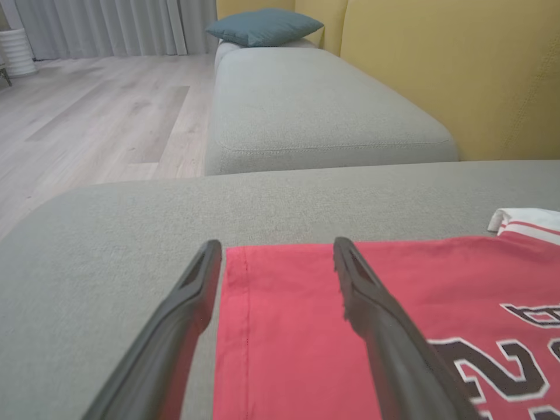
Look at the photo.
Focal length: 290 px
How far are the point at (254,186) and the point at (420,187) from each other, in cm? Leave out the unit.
22.0
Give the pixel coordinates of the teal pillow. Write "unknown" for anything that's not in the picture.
(261,26)
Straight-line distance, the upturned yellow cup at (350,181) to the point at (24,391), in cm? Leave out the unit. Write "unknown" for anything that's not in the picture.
unknown
